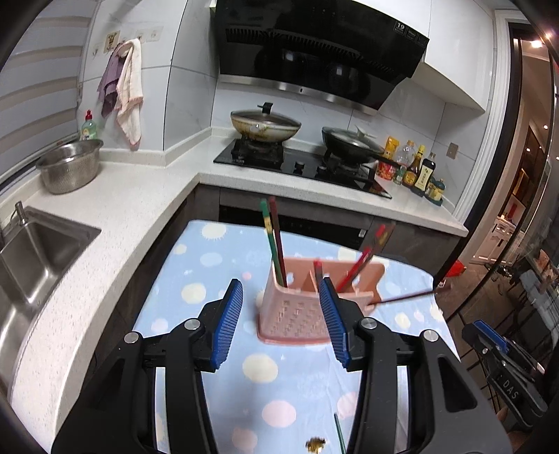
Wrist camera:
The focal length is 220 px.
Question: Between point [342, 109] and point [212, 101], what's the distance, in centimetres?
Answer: Roughly 73.9 cm

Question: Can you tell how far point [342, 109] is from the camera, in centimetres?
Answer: Roughly 106.9 cm

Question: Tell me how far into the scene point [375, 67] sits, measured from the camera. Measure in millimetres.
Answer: Roughly 719 mm

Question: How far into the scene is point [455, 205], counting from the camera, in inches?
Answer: Roughly 36.7 in

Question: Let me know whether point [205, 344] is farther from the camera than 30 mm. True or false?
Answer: True

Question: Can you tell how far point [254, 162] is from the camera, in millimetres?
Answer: Roughly 825 mm

